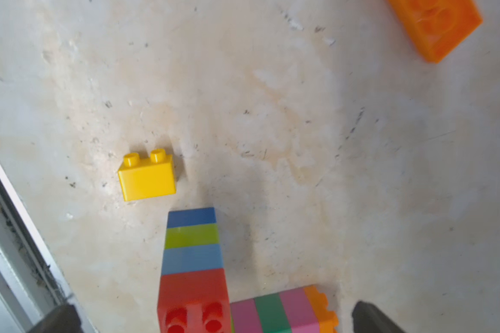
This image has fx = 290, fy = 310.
Suppose the image were accidentally flipped horizontally. Would the lego assembly then show up to the right or left of the loose yellow brick at <147, 175>? Answer: Left
If a tool sits on the left side of the lego assembly in the camera's view and pushes it sideways, will the lego assembly move away from the gripper? Answer: Yes
The loose yellow brick at <147, 175> lands on which side, left or right, if the image is flipped side-to-side? Answer: Right
